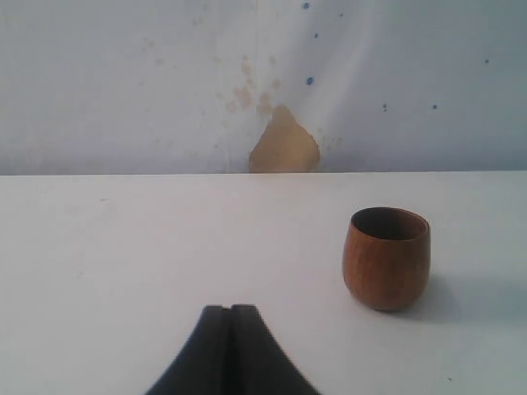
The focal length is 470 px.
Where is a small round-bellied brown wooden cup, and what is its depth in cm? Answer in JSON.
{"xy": [386, 249], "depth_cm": 37.8}
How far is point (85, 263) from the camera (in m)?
0.505
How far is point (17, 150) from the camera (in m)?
0.743
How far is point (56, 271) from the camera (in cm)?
49.6
